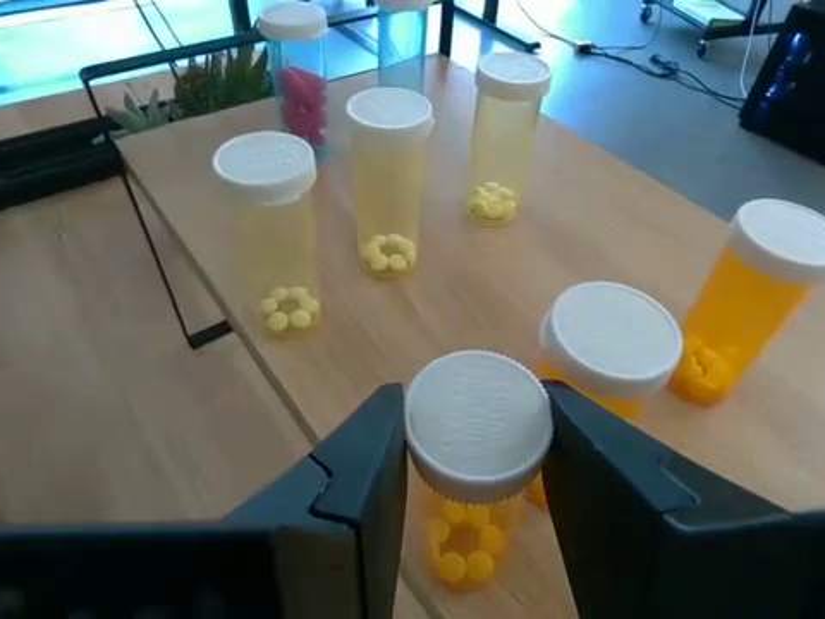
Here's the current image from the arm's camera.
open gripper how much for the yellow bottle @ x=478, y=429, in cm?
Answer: 1.9 centimetres
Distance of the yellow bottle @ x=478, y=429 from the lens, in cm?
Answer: 9.5 centimetres
